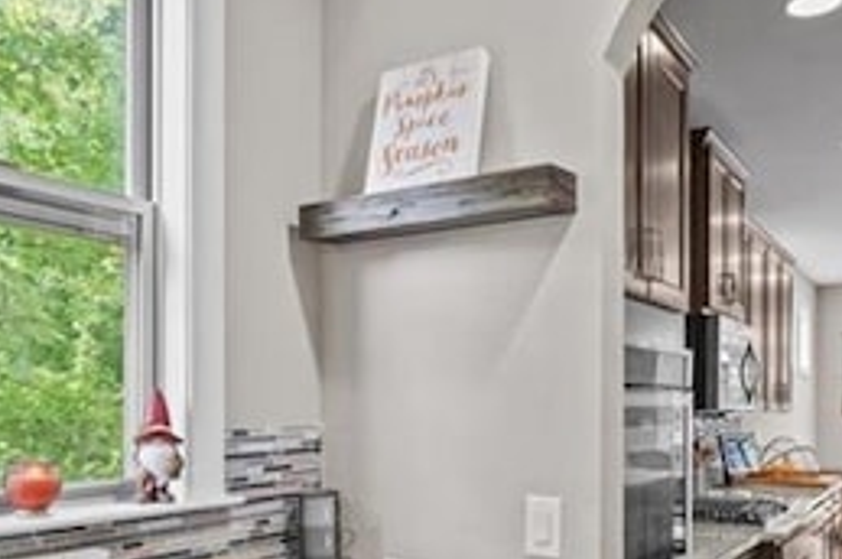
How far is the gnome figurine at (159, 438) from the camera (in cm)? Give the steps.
Endpoints: (155, 387), (161, 503)
Real size ≈ 23.4 cm
Size in the image = √((161 - 155)² + (503 - 387)²) = 116 px
Focal length ≈ 860 px
Depth = focal length × real size / size in the image = 860 × 23.4 / 116 = 173.5 cm
